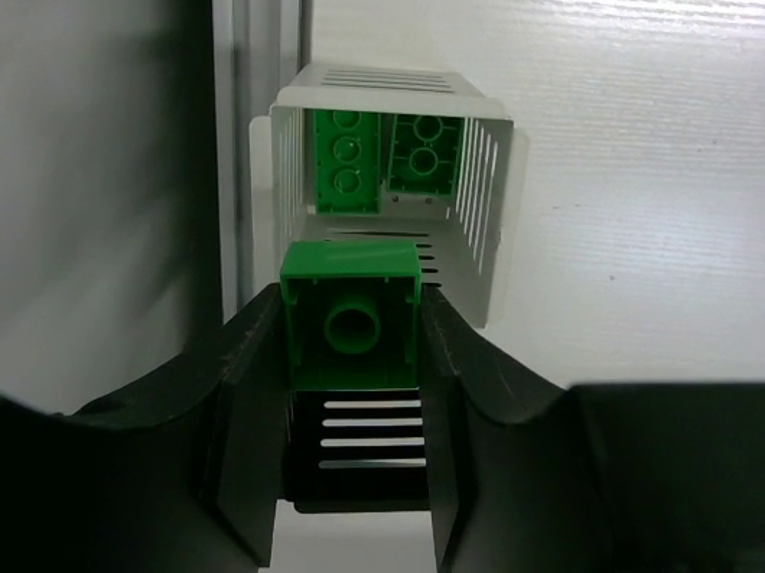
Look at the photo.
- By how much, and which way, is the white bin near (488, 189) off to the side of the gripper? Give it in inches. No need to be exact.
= right by 2
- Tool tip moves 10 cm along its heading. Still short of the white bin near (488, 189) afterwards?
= no
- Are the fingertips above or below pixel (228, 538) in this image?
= above
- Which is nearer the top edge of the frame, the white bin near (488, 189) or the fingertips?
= the white bin near (488, 189)
